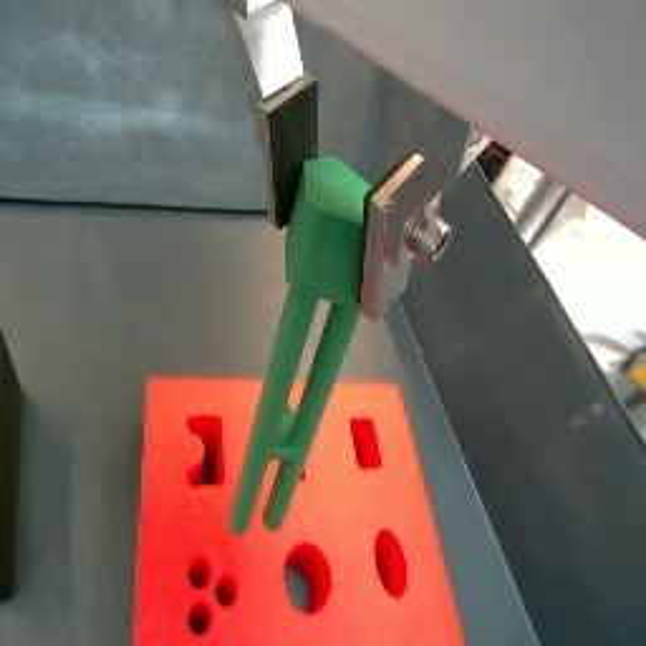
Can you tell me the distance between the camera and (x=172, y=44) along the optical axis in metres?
0.442

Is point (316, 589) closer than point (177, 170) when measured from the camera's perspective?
Yes

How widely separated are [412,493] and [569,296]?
0.247 meters

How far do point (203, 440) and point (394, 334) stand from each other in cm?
26.1

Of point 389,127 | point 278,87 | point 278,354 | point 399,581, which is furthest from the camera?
point 389,127

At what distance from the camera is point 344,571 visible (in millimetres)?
290

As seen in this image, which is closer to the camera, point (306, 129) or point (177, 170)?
point (306, 129)

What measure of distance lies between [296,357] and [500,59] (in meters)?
0.108

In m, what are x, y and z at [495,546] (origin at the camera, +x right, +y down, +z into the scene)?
(0.185, 0.172, 0.402)

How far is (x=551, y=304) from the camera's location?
0.381 meters

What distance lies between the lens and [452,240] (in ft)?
1.540

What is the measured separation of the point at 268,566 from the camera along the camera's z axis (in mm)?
274

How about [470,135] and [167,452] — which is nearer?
[470,135]

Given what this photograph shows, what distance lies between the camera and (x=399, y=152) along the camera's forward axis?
540 millimetres

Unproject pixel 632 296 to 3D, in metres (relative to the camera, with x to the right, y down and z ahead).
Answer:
(0.312, -0.020, 0.385)

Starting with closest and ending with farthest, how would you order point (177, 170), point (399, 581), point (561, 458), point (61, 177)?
point (399, 581) < point (561, 458) < point (61, 177) < point (177, 170)

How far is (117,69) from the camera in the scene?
1.380ft

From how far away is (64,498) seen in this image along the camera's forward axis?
0.296m

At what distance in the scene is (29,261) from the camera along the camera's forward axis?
0.374 meters

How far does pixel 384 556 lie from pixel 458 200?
311 millimetres

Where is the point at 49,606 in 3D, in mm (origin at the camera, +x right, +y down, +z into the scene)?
(-180, 144, 264)

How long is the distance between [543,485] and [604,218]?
213 millimetres

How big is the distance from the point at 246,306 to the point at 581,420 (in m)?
0.338
